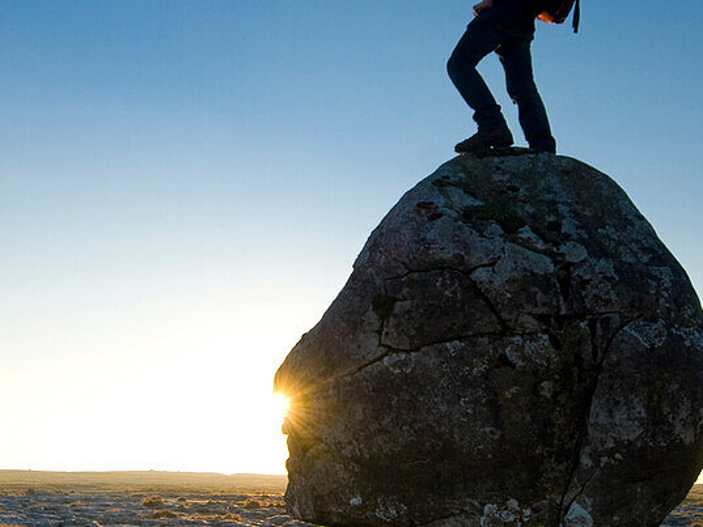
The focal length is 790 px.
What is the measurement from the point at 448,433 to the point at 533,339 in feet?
6.23

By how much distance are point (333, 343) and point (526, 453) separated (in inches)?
130

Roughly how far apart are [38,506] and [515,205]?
41.6 metres

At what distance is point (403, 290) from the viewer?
12.6 meters

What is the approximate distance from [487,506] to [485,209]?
4538 millimetres

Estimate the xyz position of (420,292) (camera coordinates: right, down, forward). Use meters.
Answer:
(1.05, 0.43, 12.48)

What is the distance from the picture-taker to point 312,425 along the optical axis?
42.8 feet

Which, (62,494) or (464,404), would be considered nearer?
(464,404)

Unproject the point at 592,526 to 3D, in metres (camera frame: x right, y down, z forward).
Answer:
(3.49, 3.82, 12.29)

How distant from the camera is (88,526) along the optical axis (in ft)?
107

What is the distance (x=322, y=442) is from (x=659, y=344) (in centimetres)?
535

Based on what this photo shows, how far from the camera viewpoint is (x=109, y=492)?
261 feet

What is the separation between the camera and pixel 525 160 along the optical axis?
14.0 metres

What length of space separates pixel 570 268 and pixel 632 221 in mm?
1852

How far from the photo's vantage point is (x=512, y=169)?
13777 millimetres

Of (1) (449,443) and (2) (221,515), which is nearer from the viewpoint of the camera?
(1) (449,443)

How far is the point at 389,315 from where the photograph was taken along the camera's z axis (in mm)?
12505

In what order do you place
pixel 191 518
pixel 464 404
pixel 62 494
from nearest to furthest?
1. pixel 464 404
2. pixel 191 518
3. pixel 62 494

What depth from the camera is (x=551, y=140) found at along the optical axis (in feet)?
47.8

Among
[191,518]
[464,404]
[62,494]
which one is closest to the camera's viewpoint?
[464,404]

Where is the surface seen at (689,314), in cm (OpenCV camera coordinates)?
(528, 77, 1305)

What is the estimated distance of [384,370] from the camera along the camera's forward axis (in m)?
12.4
